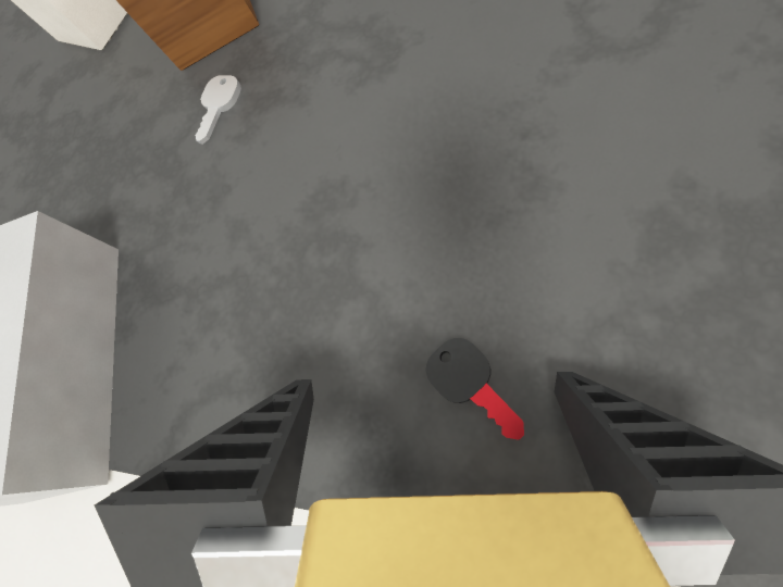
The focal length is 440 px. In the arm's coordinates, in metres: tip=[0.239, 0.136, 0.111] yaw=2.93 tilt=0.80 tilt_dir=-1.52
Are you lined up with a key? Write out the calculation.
Key: pixel (471, 383)
Where the gripper would land if it went straight down: (442, 391)
Error right in the image: about 0.010 m
Error up in the image: about 0.002 m
Image right, in the arm's axes = (cos(yaw), sin(yaw)) = (cos(2.93), sin(2.93)) = (-0.978, 0.210)
Image up, in the arm's axes = (-sin(yaw), cos(yaw)) = (-0.210, -0.978)
Move = error right * image right + error up * image up = 0.010 * (-0.978, 0.210) + 0.002 * (-0.210, -0.978) = (-0.010, 0.000) m
Goal = tip + move = (0.239, 0.136) + (-0.010, 0.000) = (0.229, 0.136) m
Distance to move = sqrt((-0.010)^2 + 0.000^2) = 0.010 m
Lined up (within 0.02 m)? 0.010 < 0.02, so yes
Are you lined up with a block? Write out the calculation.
Block: pixel (54, 359)
Where the gripper would land if it went straight down: (442, 391)
Error right in the image: about -0.145 m
Error up in the image: about 0.017 m
Image right, in the arm's axes = (cos(yaw), sin(yaw)) = (cos(2.93), sin(2.93)) = (-0.978, 0.210)
Image up, in the arm's axes = (-sin(yaw), cos(yaw)) = (-0.210, -0.978)
Move = error right * image right + error up * image up = -0.145 * (-0.978, 0.210) + 0.017 * (-0.210, -0.978) = (0.138, -0.047) m
Goal = tip + move = (0.239, 0.136) + (0.138, -0.047) = (0.377, 0.089) m
Distance to move = sqrt(0.138^2 + (-0.047)^2) = 0.146 m
Lined up (within 0.02 m)? 0.146 >= 0.02, so no
